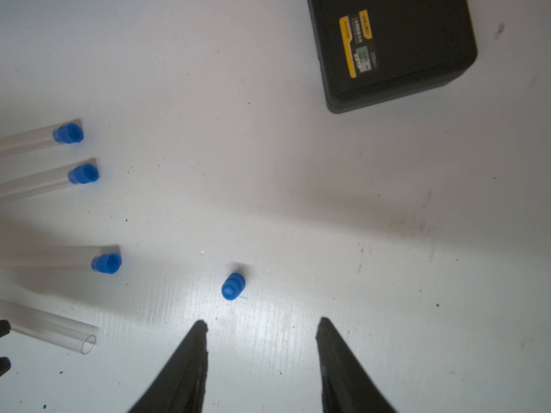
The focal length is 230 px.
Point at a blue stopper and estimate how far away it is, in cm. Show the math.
Pixel: (234, 284)
Edge pixels: (224, 297), (242, 275)
Apparent size = √((242 − 224)² + (297 − 275)²) = 28 px
True size ≈ 2.1 cm
Distance from the camera = focal length × true size ÷ apparent size = 230 × 2.1 ÷ 28 = 17.2 cm
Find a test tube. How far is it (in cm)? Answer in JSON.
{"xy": [62, 134], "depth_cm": 20.9}
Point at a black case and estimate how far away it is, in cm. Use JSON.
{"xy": [408, 42], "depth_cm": 14.9}
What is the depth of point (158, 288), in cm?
20.9
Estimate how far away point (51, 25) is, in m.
0.228
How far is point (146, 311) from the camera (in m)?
0.211
